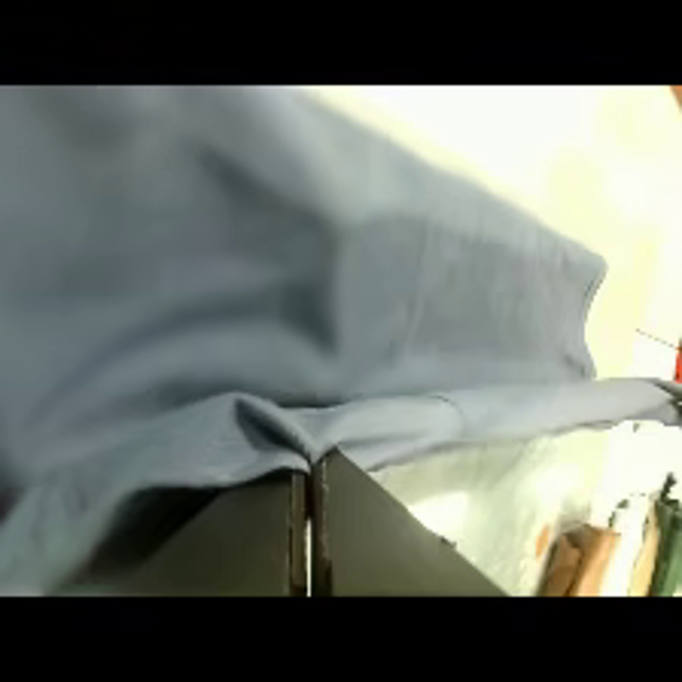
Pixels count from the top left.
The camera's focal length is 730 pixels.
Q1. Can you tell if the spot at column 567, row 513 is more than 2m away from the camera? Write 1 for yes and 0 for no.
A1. 0

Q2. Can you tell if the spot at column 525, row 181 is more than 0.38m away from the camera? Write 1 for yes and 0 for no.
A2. 1

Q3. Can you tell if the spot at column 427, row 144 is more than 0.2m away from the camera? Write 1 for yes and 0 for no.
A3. 1

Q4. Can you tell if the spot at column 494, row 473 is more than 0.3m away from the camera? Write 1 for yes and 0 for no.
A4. 1

